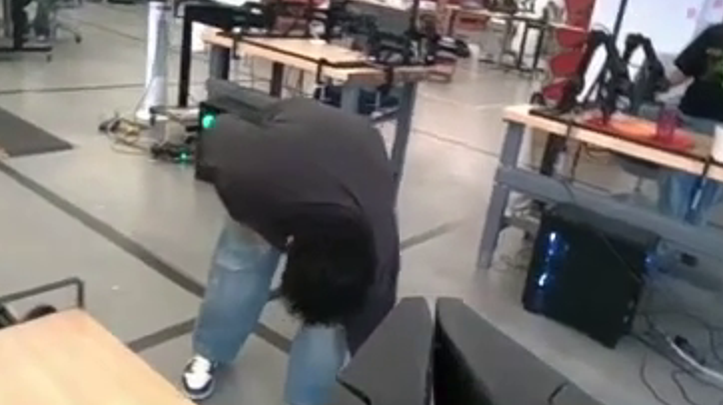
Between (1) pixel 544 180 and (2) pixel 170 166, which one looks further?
(2) pixel 170 166

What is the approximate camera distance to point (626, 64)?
3.201m

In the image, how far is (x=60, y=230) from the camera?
10.006ft

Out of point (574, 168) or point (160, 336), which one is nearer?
point (160, 336)

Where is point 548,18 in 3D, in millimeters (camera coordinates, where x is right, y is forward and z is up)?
(1471, 5106, 1447)

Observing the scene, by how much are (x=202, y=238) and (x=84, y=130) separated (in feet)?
5.569

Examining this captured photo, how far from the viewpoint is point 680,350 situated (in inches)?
108.26

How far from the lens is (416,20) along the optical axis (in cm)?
354.5

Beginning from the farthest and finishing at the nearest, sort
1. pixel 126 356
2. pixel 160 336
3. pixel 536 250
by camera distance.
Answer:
pixel 536 250, pixel 160 336, pixel 126 356

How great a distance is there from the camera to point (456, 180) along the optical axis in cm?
465.0

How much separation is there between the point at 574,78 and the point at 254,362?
201.7cm

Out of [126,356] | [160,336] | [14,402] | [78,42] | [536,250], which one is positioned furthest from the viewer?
[78,42]

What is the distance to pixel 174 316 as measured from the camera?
8.292ft

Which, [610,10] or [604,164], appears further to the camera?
[610,10]

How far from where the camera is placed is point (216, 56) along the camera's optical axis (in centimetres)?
391.1

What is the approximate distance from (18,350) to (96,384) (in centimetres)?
9.1

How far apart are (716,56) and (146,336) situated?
105.35 inches

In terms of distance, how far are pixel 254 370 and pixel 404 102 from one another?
202.1 centimetres

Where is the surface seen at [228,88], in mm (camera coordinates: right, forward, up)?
(-769, 3769, 659)

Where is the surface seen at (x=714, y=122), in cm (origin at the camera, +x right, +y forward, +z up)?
(154.8, 282.8, 35.1)

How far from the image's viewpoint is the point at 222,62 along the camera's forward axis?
3.898m

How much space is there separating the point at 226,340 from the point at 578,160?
75.04 inches

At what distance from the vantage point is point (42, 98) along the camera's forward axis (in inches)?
193.01
